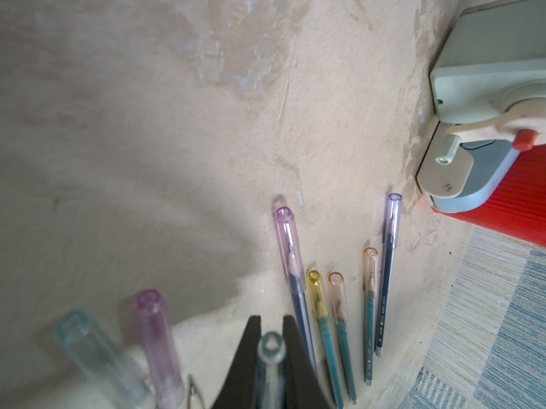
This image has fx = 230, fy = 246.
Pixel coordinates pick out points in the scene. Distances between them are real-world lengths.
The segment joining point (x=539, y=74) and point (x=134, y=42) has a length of 19.4 cm.
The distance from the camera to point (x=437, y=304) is 47.7 cm.
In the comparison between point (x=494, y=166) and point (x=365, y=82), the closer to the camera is point (x=365, y=82).
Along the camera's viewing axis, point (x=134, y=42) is 5.8 cm out.
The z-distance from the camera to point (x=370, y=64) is 12.1 cm.
